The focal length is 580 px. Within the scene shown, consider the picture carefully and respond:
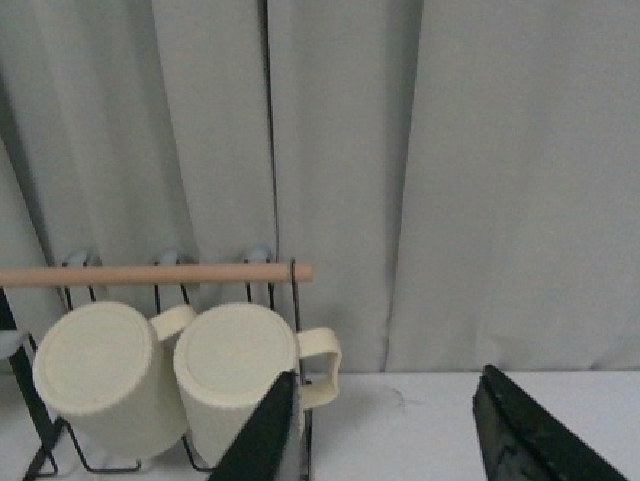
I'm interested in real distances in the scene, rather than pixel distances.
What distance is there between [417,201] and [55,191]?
0.939 ft

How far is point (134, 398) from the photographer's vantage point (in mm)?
344

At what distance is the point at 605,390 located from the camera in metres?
0.529

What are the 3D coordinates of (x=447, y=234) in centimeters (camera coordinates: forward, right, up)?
(44.3, 9.8, 0.4)

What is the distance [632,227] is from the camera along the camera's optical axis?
44.3cm

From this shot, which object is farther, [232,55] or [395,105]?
[395,105]

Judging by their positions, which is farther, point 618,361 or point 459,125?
point 618,361

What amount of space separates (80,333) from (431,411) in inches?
12.19

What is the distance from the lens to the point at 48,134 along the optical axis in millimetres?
437

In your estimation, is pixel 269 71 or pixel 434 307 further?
pixel 434 307

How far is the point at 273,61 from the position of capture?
37.4 cm

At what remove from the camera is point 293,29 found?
365mm

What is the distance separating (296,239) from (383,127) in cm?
10.8

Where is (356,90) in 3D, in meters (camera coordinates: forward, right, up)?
(0.392, 0.024, 0.101)

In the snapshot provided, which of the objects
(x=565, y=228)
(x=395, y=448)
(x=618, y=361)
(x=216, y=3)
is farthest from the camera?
(x=618, y=361)

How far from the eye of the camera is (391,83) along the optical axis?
392 millimetres

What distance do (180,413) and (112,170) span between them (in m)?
0.181

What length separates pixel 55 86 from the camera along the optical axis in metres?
0.382

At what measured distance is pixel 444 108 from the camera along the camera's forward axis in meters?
0.388

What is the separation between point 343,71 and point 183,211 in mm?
169

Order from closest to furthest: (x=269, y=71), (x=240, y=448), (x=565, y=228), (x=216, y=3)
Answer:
(x=240, y=448) < (x=216, y=3) < (x=269, y=71) < (x=565, y=228)

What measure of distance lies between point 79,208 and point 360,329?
0.258m

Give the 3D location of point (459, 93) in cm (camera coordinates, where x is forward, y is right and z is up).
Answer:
(38.3, 9.2, 9.7)
